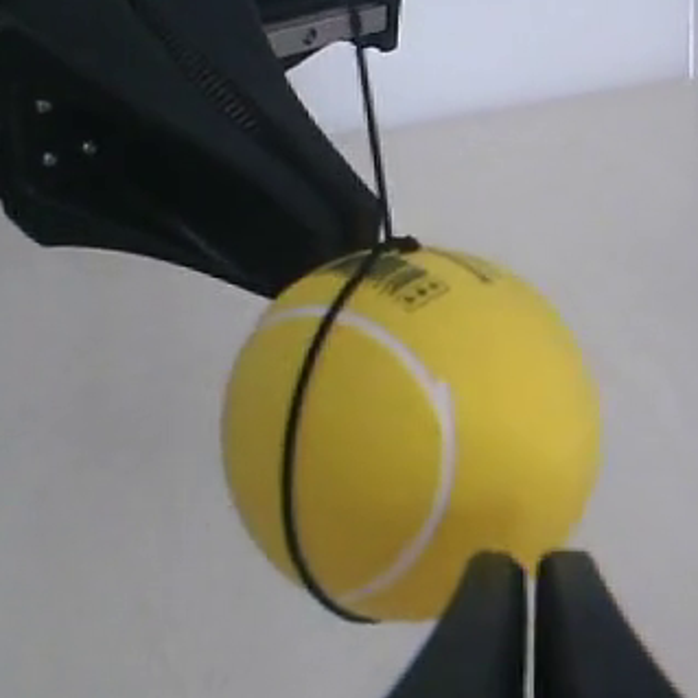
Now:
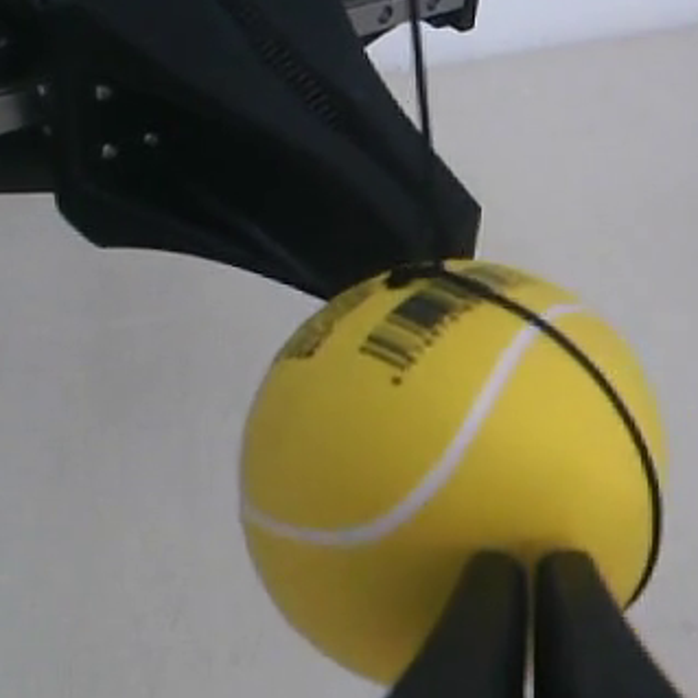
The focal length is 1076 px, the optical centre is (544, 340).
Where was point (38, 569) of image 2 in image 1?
[25, 606]
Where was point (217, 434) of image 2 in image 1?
[200, 476]
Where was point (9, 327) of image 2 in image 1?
[1, 376]
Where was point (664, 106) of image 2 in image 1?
[637, 159]
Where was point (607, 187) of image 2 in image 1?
[580, 237]
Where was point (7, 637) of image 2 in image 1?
out of view
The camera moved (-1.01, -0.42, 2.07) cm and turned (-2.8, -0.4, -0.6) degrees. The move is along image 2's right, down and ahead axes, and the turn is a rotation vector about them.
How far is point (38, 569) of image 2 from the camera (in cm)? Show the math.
Same point in image 1: (25, 606)
Lens distortion: small
With the camera's turn undone = (25, 606) rotated by (2.8, 0.4, 0.6) degrees = (37, 545)
Shift in y = 545 - 569 = -24 px
Pixels from centre = 545 - 340 = 205 px
Depth = (focal length * move down - pixels from centre * move ahead) / shift = (1076 * (-0.42) - 205 * 2.07) / (-24) = (-451.92 - 424.35) / (-24) = -876.27 / (-24) = 36.5 cm
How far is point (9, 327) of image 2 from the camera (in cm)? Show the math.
Same point in image 1: (1, 376)
Lens distortion: small
With the camera's turn undone = (1, 376) rotated by (2.8, 0.4, 0.6) degrees = (10, 318)
Shift in y = 318 - 327 = -9 px, too small to triangulate
Estimated depth ≈ 51.9 cm
